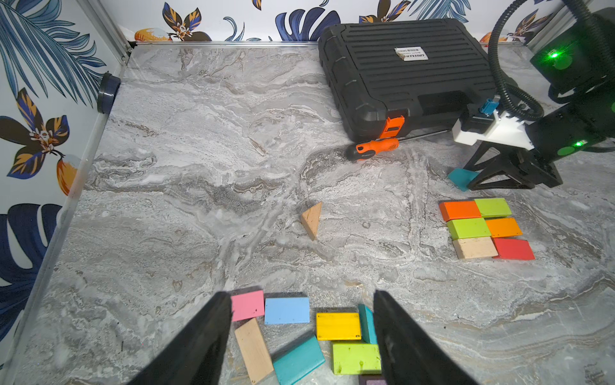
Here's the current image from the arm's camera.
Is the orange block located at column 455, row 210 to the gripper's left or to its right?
right
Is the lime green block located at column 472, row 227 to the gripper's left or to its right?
right
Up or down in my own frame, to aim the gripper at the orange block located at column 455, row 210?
down
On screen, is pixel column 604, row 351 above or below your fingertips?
below
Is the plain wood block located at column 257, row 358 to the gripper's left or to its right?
left
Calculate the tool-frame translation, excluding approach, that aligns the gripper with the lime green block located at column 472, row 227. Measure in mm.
right 286 millimeters, down 140 millimeters
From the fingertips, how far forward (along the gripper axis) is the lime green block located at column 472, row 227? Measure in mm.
227 millimeters
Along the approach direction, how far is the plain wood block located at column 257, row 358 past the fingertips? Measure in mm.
83 millimeters
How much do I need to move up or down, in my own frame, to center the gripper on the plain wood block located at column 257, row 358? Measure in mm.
down 216 millimeters
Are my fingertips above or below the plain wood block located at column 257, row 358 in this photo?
above
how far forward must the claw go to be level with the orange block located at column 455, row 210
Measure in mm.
250 millimeters
